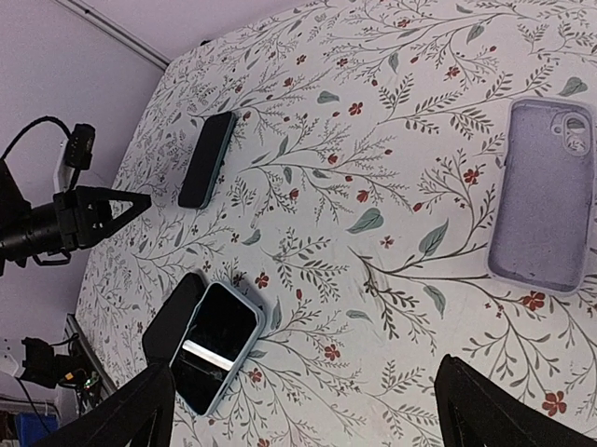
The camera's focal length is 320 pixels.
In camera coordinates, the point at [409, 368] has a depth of 8 in.
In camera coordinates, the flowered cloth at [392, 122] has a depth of 11 in.
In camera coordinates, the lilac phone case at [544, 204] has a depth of 7 in.
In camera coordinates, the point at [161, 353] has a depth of 14 in.
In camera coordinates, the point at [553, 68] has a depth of 8 in.
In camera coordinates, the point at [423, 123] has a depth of 10 in.
